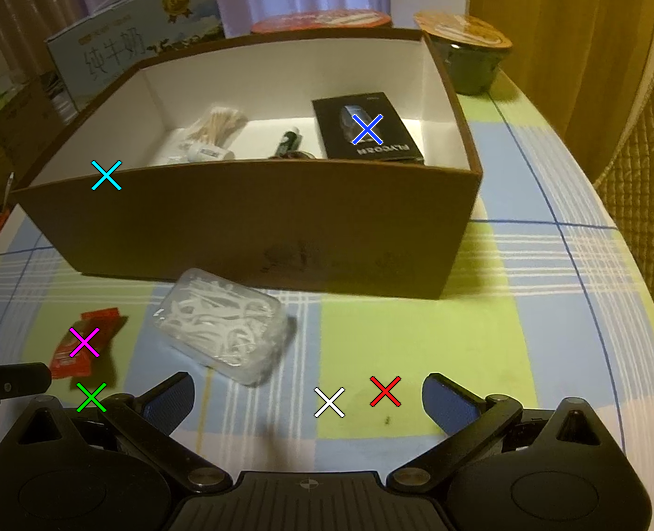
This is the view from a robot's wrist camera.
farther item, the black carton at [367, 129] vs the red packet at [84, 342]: the black carton
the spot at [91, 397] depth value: 8 inches
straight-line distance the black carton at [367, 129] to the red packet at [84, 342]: 12 inches
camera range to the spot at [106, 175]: 7 inches
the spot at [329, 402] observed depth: 8 inches
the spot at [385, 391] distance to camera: 8 inches
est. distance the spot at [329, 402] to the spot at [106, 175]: 8 inches
